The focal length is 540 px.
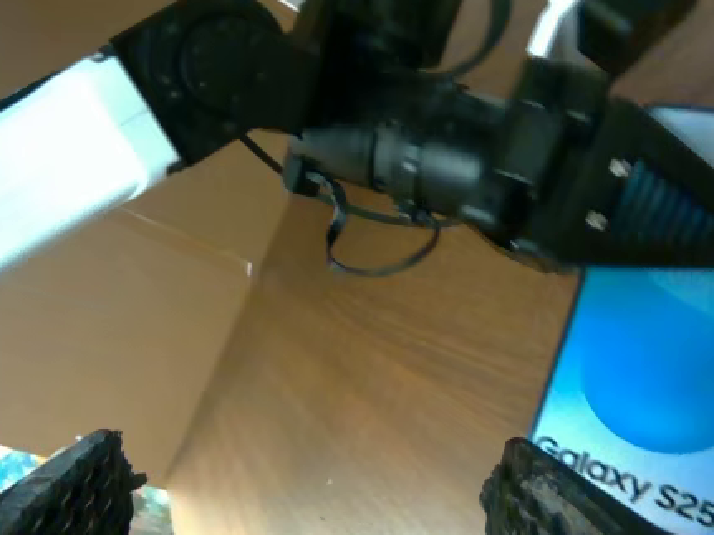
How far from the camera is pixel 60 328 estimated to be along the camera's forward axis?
0.746 meters

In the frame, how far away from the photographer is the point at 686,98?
31.6cm

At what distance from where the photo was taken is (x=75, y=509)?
0.242 ft

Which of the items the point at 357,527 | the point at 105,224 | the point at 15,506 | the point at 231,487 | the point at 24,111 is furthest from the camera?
the point at 105,224

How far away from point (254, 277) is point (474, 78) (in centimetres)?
47.1

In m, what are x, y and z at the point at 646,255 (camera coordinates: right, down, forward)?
(0.104, -0.004, 0.202)

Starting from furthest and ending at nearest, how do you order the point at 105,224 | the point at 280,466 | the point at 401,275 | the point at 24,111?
the point at 105,224 → the point at 280,466 → the point at 401,275 → the point at 24,111

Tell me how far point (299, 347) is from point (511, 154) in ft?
1.531

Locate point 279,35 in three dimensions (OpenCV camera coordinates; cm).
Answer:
(-3.2, -9.4, 21.5)

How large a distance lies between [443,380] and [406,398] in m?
0.040

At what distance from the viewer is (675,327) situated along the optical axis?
0.214 meters

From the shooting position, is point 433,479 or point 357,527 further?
point 357,527

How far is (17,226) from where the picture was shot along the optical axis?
0.658ft

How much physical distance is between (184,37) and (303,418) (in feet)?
1.378

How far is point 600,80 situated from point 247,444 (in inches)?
22.33

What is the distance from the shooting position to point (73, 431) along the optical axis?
0.776 meters

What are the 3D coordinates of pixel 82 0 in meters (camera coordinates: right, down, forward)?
(-0.374, -0.363, 0.696)

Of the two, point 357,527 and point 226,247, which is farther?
point 226,247

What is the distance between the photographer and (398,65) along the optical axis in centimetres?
24.6

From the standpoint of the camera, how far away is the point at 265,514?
0.529 m

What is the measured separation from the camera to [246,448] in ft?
2.084

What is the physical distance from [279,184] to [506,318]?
0.566 metres

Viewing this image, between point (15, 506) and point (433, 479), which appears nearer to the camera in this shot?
point (15, 506)
